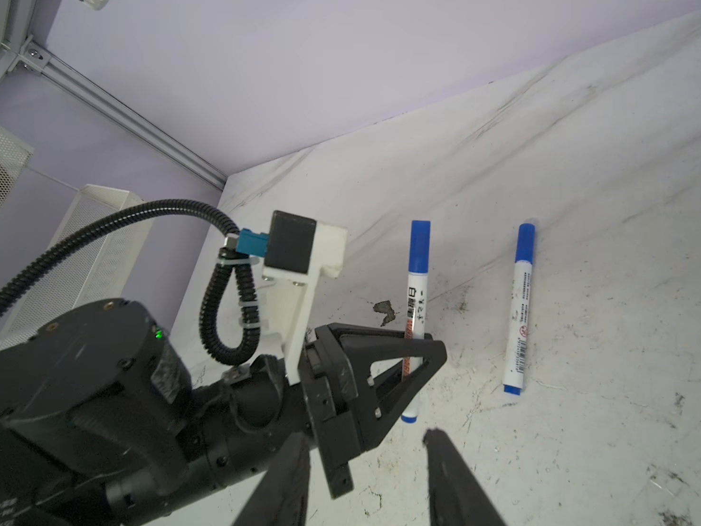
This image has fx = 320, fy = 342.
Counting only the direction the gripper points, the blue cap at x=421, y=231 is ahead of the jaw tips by 13.7 cm.
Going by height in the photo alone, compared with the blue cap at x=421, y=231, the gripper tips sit lower.
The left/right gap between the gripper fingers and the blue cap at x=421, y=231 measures 4.1 cm right.
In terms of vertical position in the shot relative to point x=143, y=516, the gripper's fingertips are further up.
